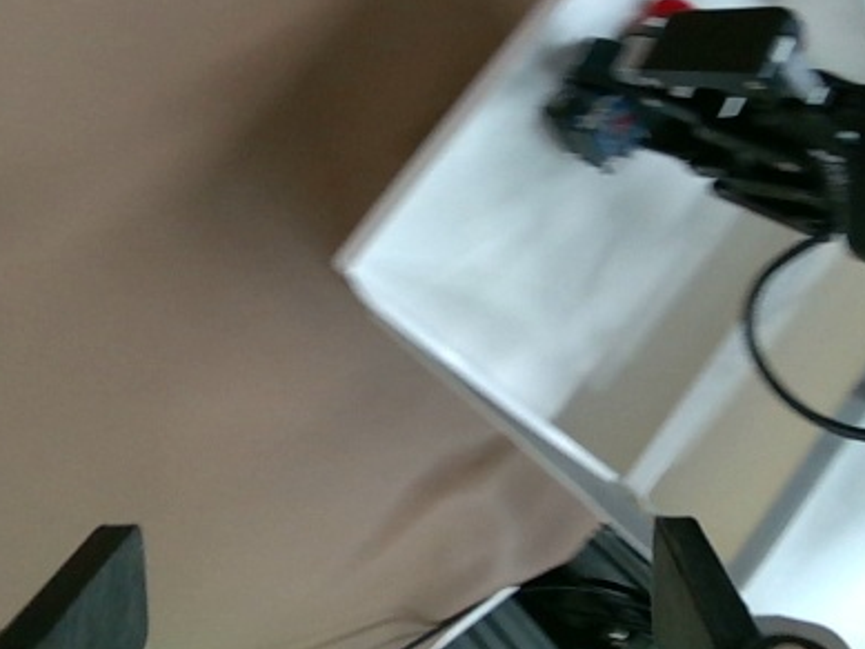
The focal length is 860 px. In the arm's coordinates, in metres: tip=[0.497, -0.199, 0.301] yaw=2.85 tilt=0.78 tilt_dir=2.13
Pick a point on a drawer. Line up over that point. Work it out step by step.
Drawer: pixel (496, 250)
Going straight down, the gripper lands at: (4, 59)
Error right in the picture ≈ 0.174 m
Error up in the picture ≈ -0.109 m
Picture right, in the arm's axes = (cos(yaw), sin(yaw)) = (cos(2.85), sin(2.85)) = (-0.958, 0.287)
Picture up, in the arm's axes = (-sin(yaw), cos(yaw)) = (-0.287, -0.958)
Move = error right × picture right + error up × picture up = 0.174 × (-0.958, 0.287) + (-0.109) × (-0.287, -0.958) = (-0.135, 0.154) m
New position = tip + move = (0.497, -0.199) + (-0.135, 0.154) = (0.362, -0.045) m
Distance to move = √((-0.135)² + 0.154²) = 0.205 m
Lined up before the move (within 0.02 m)? 0.205 ≥ 0.02, so no
